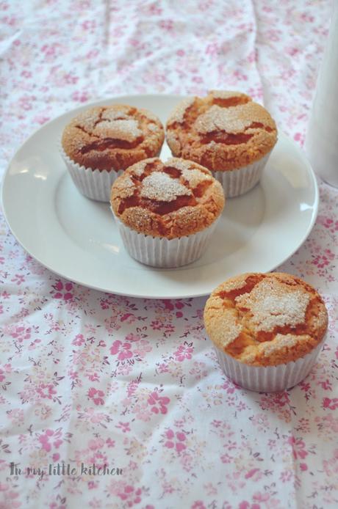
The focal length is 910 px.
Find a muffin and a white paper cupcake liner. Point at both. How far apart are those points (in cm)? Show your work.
Muffin: pixel (266, 329), depth ≈ 51.5 cm
White paper cupcake liner: pixel (269, 372), depth ≈ 51.4 cm
Gap across the image ≈ 2.4 cm
Depth gap = 51.5 - 51.4 = 0.1 cm
Total distance = sqrt(gap across the image^2 + depth gap^2) = sqrt(2.4^2 + 0.1^2) = 2.4 cm
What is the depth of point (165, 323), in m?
0.576
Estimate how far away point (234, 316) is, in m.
0.526
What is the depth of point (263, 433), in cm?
51.5
